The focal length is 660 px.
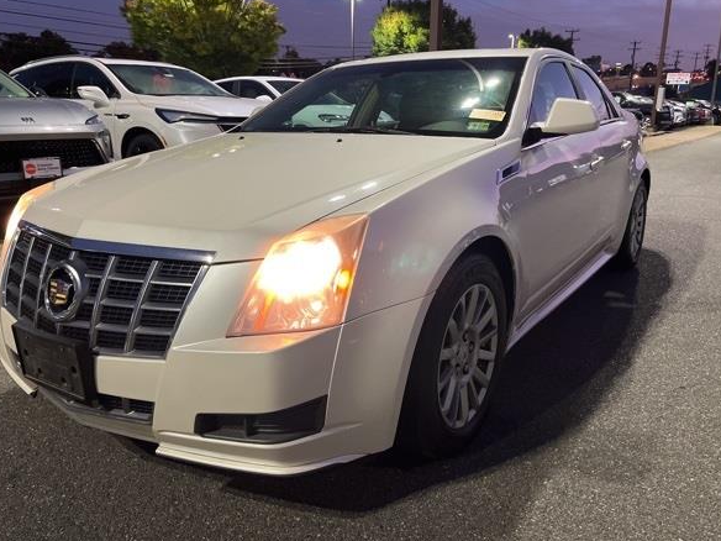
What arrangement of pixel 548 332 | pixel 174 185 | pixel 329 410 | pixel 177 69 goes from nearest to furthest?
pixel 329 410
pixel 174 185
pixel 548 332
pixel 177 69

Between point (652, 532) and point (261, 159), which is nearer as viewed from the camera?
point (652, 532)

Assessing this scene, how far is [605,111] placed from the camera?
457 centimetres

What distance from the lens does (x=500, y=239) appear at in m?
2.63

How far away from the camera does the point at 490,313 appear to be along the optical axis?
2.65 m

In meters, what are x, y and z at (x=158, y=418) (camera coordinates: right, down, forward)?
(-0.60, 0.44, 1.97)

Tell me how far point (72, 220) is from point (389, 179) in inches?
42.8

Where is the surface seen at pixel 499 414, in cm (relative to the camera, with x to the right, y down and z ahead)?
(61, 63, 289)

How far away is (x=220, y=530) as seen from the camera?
213 cm

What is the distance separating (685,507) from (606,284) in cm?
281

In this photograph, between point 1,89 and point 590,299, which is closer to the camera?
point 590,299

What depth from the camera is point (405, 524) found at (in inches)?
84.9

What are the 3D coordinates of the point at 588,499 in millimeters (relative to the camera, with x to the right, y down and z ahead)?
(785, 789, 2274)

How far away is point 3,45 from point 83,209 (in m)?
51.0

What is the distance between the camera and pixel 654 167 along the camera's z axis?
13.1m

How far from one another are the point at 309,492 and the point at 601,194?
266 centimetres

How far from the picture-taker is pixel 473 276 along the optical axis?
96.1 inches

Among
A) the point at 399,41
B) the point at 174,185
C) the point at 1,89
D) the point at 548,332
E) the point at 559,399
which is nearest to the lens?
the point at 174,185

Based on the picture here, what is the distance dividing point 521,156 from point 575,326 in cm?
149

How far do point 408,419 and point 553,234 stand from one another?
144 cm

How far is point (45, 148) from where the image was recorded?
236 inches

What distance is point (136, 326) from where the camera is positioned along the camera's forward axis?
77.0 inches

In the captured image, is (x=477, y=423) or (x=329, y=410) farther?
(x=477, y=423)
